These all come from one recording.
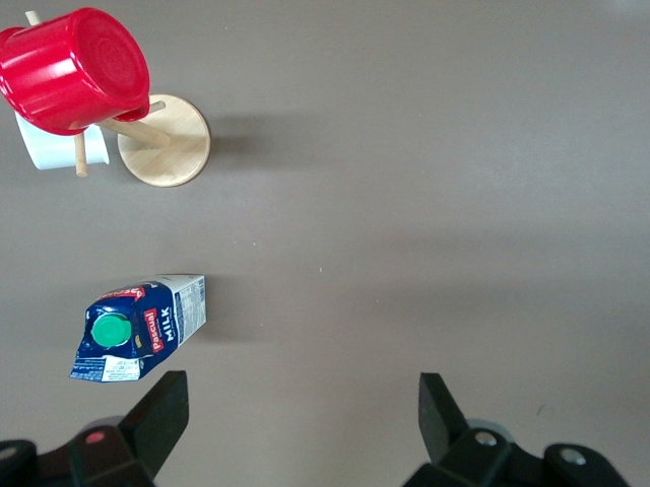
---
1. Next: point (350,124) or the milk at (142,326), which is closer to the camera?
That would be the milk at (142,326).
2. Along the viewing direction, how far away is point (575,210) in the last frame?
22.4 in or so.
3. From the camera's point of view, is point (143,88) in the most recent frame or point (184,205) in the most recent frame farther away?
That's point (184,205) in the most recent frame.
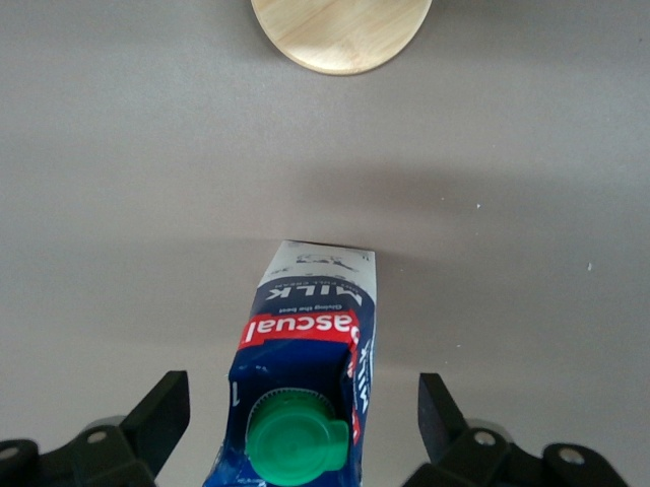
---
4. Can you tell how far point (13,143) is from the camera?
Around 12.3 in.
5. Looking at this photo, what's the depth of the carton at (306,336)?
The depth is 5.9 in.
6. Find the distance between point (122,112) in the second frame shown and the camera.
Maybe 11.8 in.
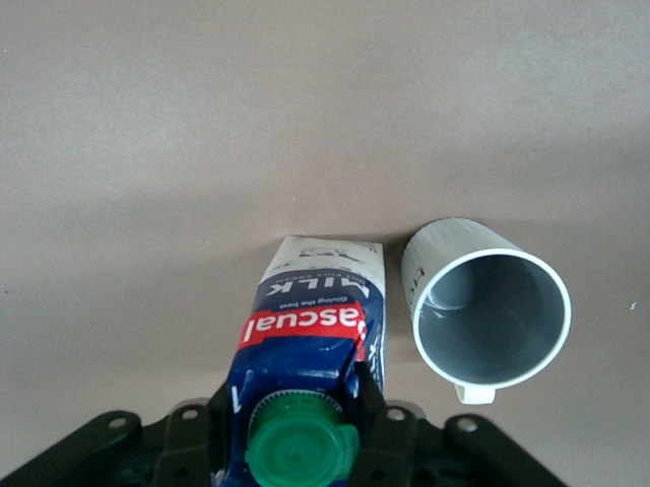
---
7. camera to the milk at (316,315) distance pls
Somewhere near 6.0 in.
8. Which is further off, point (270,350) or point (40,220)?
The more distant is point (40,220).
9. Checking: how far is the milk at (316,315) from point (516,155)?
8.1 in
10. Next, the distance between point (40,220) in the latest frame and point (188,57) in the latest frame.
Just about 7.2 in.
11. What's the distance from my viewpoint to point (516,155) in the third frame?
10.9 in.
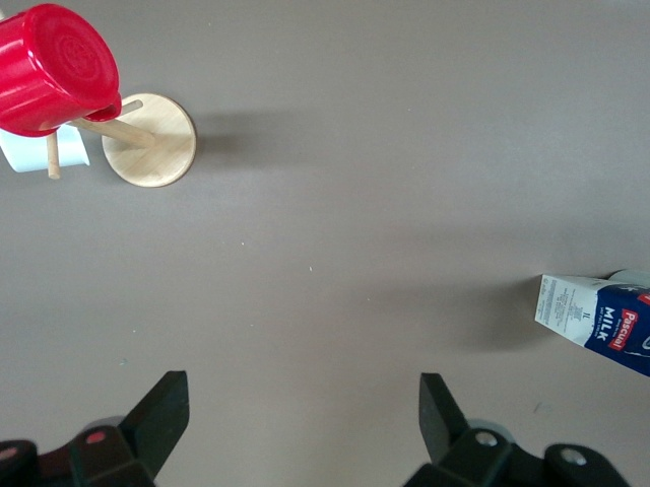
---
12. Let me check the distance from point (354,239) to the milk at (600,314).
About 12.3 in.
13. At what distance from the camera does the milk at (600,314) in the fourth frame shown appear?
It's 18.0 in away.
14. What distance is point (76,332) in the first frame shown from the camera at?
22.8 in, roughly.
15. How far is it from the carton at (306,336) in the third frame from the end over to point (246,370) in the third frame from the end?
It comes to 1.0 in.
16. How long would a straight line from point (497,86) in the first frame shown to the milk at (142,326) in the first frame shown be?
Straight line: 21.6 in.
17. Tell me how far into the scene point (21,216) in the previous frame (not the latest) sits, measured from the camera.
12.6 in, roughly.
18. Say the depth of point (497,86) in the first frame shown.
Roughly 21.6 in from the viewpoint.
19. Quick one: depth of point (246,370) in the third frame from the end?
It's roughly 5.5 in from the lens.
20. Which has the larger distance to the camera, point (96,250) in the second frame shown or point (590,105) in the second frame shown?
Point (96,250) in the second frame shown is further away.
